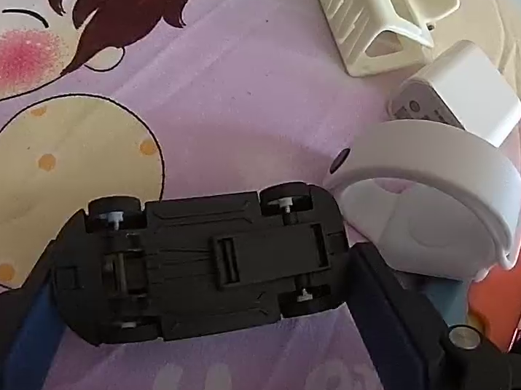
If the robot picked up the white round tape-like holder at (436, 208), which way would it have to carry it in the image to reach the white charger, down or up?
up
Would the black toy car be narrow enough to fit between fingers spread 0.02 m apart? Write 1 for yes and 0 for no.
0
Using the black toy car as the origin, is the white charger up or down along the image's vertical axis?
up
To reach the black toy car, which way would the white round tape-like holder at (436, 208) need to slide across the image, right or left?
left
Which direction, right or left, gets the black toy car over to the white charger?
right
